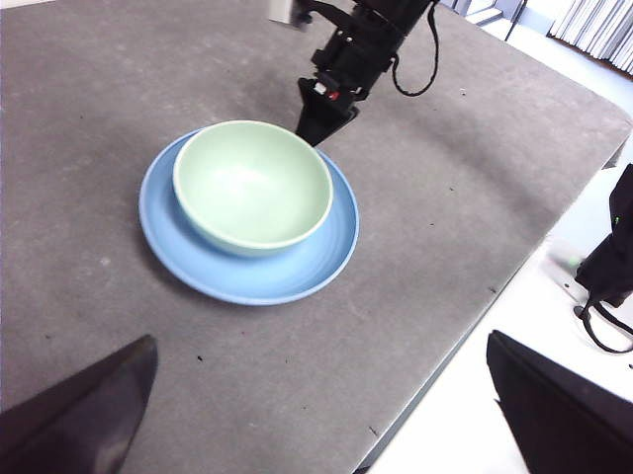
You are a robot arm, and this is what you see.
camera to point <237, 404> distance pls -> About 368 mm
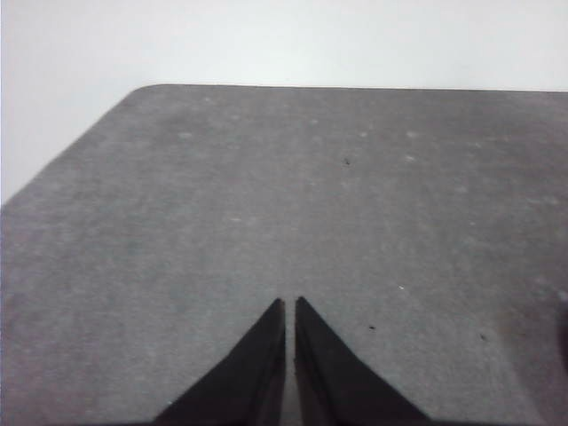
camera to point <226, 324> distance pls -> About 277 mm
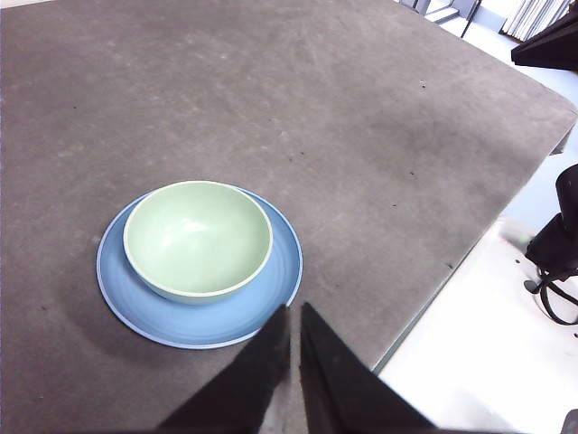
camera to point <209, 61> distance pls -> About 693 mm
